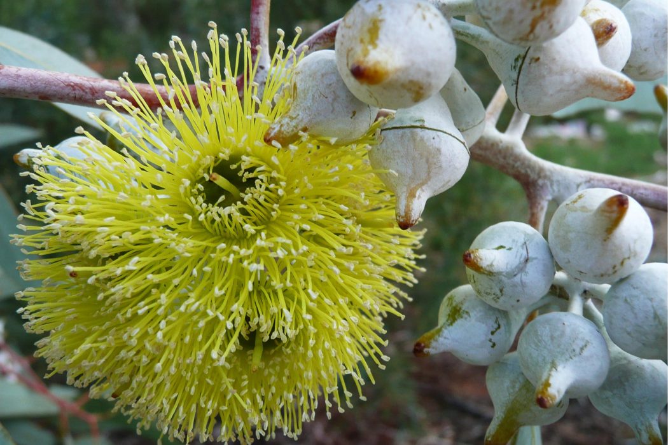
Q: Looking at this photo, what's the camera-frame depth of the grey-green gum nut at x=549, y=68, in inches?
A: 4.3 inches
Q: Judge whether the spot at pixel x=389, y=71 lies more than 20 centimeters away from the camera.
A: no
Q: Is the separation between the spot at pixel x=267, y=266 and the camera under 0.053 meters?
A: no
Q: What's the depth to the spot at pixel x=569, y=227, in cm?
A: 11.4 centimeters
